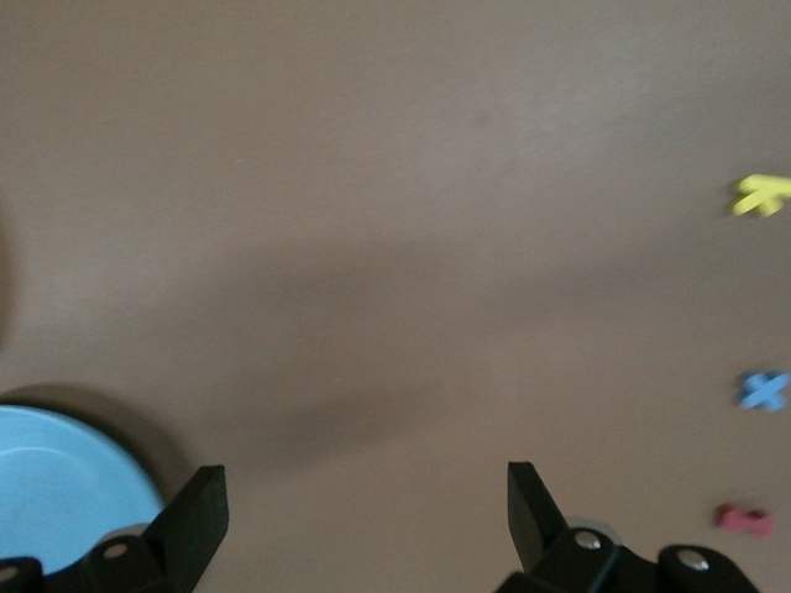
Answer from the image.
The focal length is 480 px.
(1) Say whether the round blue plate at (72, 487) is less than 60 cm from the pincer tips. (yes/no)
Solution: yes
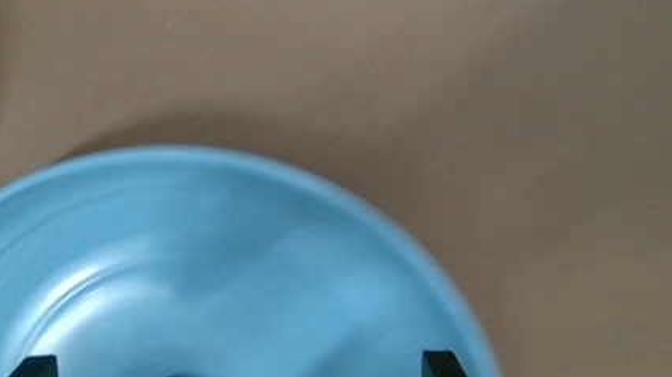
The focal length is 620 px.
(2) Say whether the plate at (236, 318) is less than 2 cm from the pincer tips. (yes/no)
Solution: no
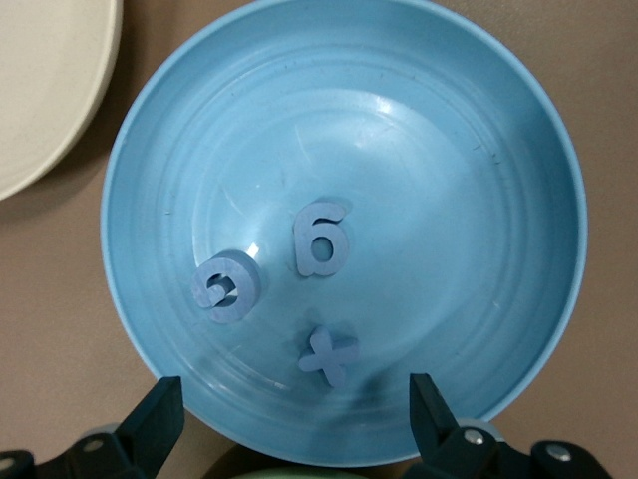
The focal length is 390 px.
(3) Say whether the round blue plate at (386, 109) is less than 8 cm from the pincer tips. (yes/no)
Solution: no
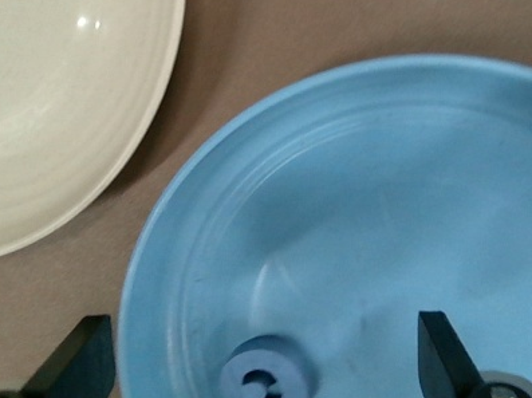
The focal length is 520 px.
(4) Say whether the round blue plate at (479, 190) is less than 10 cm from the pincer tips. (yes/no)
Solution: yes
